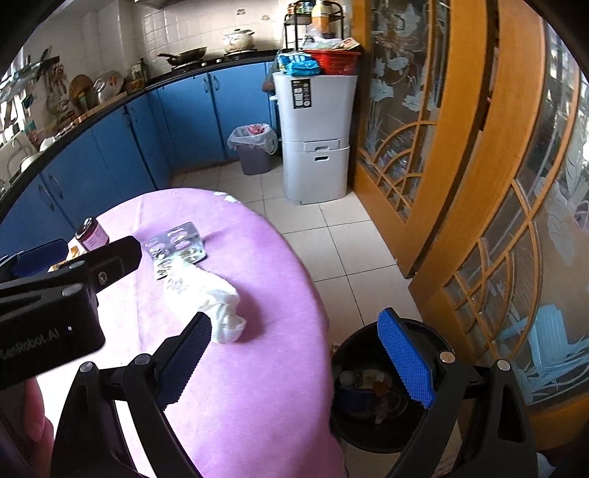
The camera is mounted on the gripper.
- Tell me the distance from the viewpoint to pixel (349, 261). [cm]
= 97.2
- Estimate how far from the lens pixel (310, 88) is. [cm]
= 74.7
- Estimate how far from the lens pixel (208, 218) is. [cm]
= 29.5
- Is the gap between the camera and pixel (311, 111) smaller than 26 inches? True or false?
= False.
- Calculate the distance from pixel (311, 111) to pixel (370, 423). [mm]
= 1097
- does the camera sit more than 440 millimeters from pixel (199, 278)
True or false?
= False.
